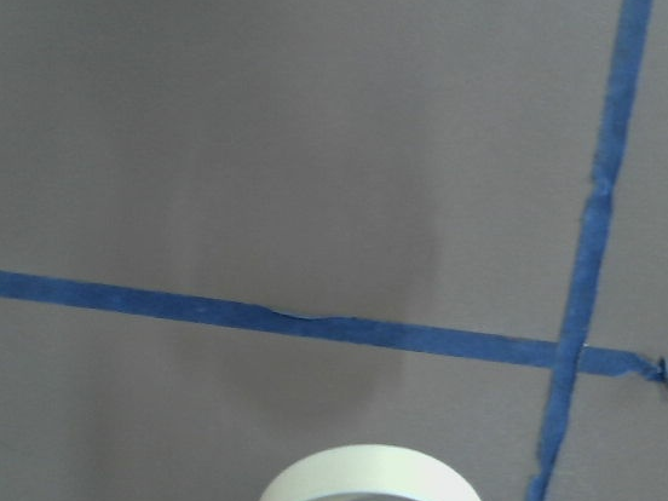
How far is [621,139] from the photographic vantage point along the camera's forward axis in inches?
7.57

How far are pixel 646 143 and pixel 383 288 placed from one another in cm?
10.2

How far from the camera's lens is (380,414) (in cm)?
20.9

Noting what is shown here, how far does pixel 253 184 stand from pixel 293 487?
10.9 centimetres

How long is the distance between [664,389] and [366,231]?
0.123 metres

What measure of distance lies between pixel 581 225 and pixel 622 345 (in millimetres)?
46

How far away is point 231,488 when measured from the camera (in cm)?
21.5

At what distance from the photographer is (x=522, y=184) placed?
7.71 inches

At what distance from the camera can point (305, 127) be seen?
0.645 feet

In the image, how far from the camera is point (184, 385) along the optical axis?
21.1 centimetres

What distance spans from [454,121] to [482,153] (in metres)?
0.014

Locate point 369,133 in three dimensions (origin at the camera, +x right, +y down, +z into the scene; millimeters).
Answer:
(12, -40, 196)

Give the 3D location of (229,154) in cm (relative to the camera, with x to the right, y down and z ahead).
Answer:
(-3.7, -3.4, 19.9)

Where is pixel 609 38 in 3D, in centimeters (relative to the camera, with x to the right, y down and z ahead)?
(9.1, -7.0, 18.9)

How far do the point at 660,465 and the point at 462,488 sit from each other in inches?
4.81

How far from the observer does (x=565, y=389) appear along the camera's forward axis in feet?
0.671

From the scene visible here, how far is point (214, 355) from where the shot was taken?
0.209 meters

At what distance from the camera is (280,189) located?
200 mm
